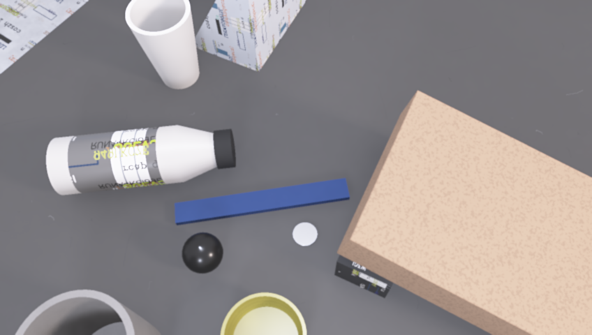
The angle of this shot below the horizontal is 62°.
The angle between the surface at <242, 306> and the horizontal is 81°.
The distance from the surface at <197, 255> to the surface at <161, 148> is 0.083 m.
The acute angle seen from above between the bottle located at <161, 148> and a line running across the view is 6°.
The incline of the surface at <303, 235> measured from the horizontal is 0°.
